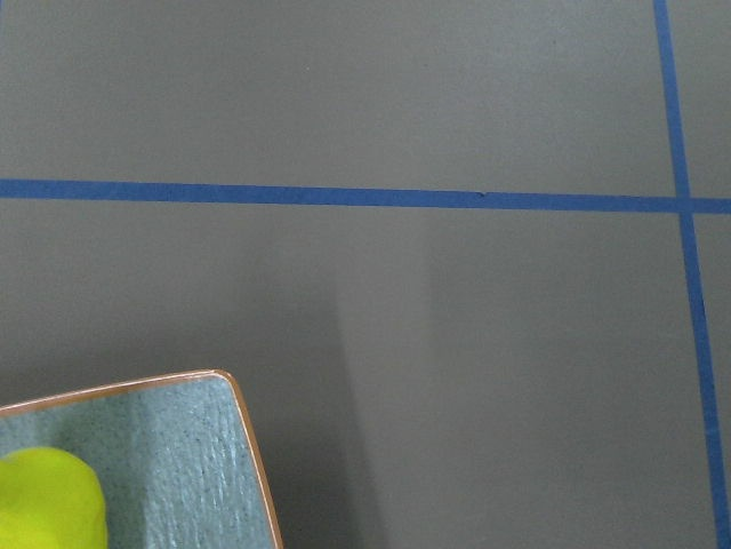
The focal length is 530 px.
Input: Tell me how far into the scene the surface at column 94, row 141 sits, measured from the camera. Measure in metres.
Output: 0.282 metres.
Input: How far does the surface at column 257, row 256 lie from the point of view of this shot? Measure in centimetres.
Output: The camera is 28.8 centimetres from the surface at column 257, row 256.
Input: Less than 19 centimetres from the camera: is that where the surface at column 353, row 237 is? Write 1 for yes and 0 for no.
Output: 0
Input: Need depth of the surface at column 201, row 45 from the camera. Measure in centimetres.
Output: About 29.9 centimetres.
